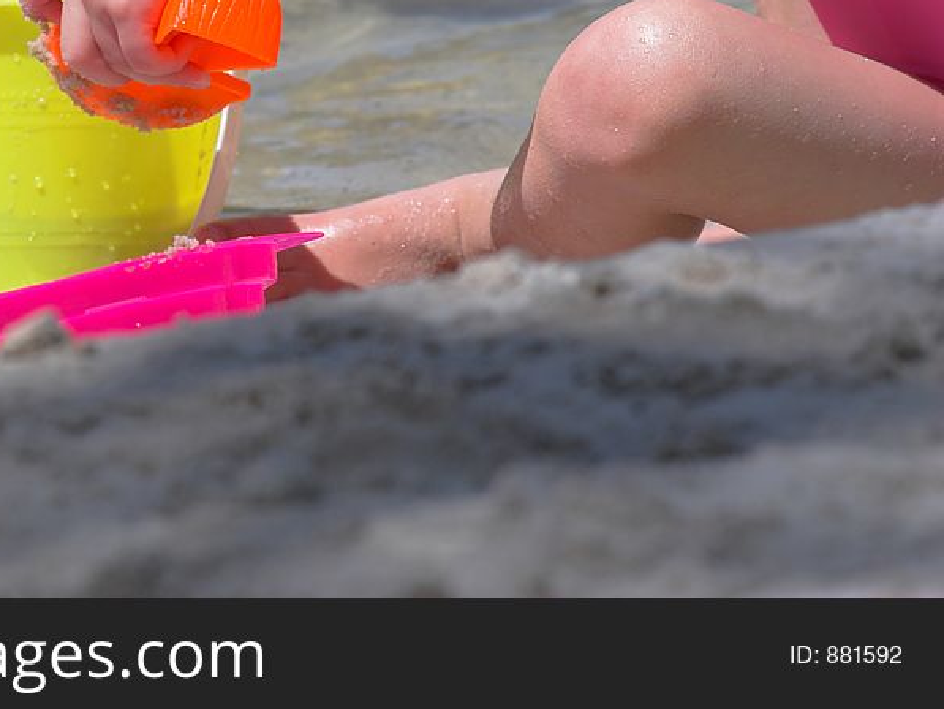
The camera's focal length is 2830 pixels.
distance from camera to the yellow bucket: 1.20 meters
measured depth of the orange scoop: 1.05 meters
